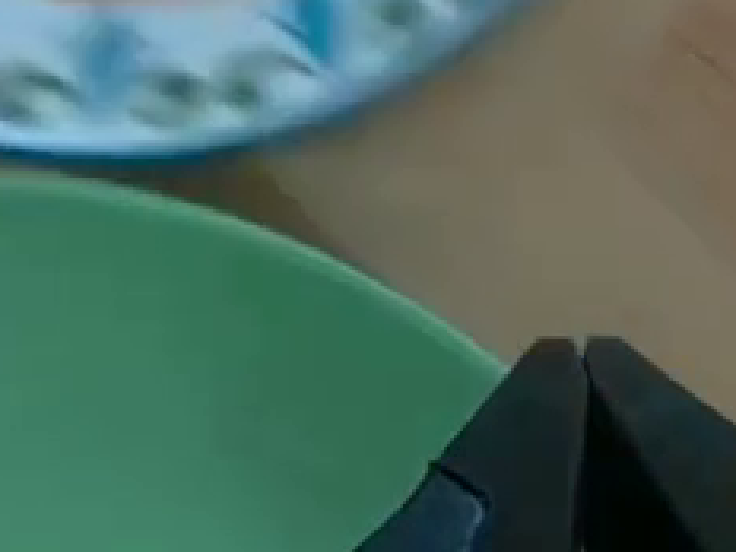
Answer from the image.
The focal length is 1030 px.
[request] Is point column 4, row 109 at a shallower depth than point column 690, row 486? Write 1 for yes and 0 for no.
[reply] 0
[request] Is point column 185, row 166 nearer than 7.7 cm to the camera or not? Write 1 for yes and 0 for no.
[reply] 0
[request] Distance of point column 629, row 302 from the lens? I need it in centimeters. Just the number.
[reply] 17
[request] How far does the camera sit from point column 131, row 150? I need it in centimeters. Just the number.
[reply] 17
[request] From this vantage point, how far off is point column 398, row 112? I need it in centimeters. Just the number.
[reply] 18
[request] camera to point column 23, row 131 distance pls
I need it in centimeters. Just the number.
[reply] 17
